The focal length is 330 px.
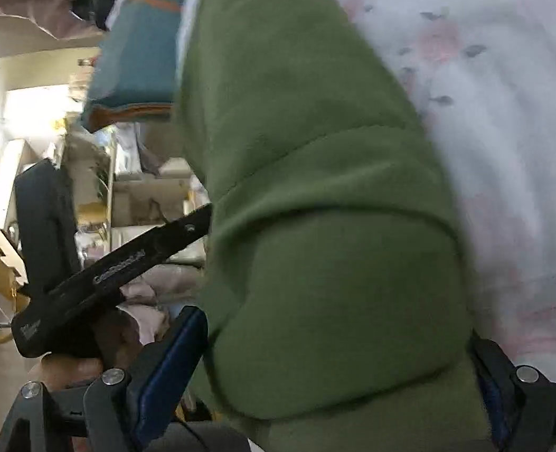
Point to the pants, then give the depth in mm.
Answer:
(309, 166), 91 mm

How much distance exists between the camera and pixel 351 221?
0.08 metres

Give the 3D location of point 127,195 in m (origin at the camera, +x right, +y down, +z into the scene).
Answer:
(-1.339, -0.266, 2.666)

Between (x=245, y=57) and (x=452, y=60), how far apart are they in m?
0.08

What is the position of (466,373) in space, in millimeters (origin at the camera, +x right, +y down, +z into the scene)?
(47, 38, 67)

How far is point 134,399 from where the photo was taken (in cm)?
6.7

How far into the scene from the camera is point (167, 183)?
9.135ft

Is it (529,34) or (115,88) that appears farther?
(115,88)

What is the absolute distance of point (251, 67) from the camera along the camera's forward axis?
0.364ft

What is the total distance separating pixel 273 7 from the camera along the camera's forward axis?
0.11 m

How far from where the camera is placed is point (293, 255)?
0.08 meters

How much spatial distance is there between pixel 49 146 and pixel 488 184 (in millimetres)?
3494

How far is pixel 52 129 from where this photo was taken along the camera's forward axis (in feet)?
8.30

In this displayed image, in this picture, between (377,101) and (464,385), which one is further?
(377,101)

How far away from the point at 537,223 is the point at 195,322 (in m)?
0.11

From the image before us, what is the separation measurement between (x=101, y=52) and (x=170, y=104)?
0.23m

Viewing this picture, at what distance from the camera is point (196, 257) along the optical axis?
7.883ft

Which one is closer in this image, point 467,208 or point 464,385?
point 464,385
